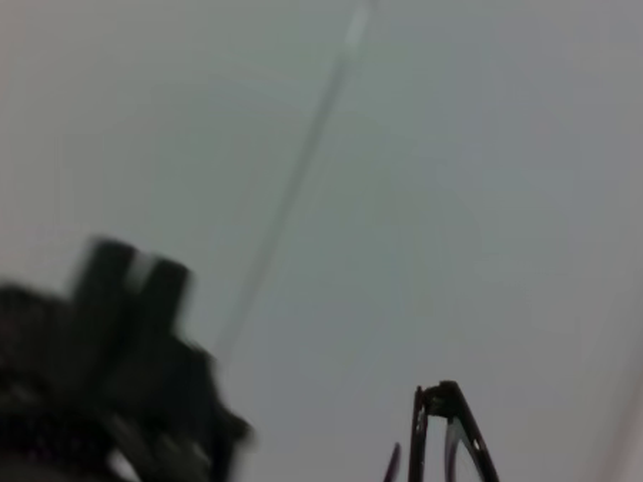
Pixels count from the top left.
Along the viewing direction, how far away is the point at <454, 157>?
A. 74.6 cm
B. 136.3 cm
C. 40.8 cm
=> A
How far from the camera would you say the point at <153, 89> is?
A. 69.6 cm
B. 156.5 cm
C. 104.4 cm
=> A
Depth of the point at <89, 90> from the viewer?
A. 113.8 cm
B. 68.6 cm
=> B
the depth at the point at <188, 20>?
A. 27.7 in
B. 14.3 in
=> A
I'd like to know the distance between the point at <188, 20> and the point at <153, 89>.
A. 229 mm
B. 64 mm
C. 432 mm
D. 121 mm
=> B
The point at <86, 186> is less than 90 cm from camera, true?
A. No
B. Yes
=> B
